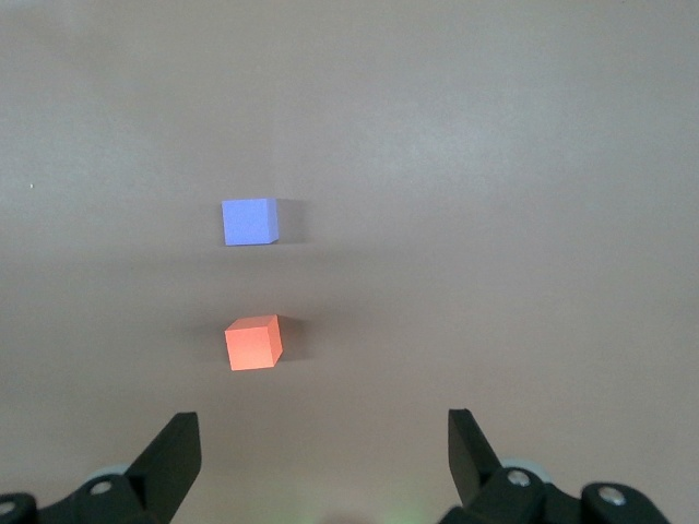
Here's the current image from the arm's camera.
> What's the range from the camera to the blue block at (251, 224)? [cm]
56.1 cm.
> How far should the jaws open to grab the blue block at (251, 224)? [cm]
7.0 cm.
